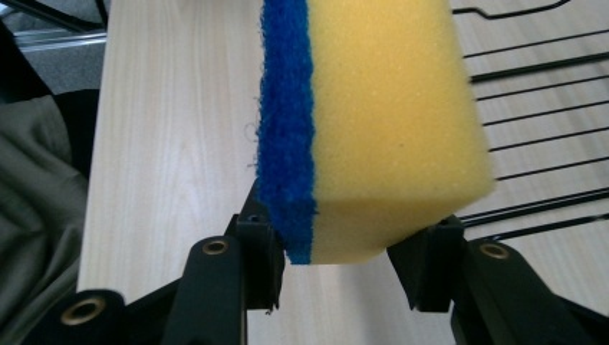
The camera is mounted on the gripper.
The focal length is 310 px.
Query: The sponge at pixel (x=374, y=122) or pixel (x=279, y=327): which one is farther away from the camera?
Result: That's pixel (x=279, y=327).
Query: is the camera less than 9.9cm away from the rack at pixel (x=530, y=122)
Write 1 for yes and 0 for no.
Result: 0
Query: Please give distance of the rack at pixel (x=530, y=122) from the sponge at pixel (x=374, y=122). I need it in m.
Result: About 0.247m.
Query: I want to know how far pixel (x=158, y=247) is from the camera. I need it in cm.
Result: I'd say 20.7cm.
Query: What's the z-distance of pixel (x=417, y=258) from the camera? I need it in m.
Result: Close to 0.075m.
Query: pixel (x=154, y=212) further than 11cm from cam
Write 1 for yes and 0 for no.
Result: 1
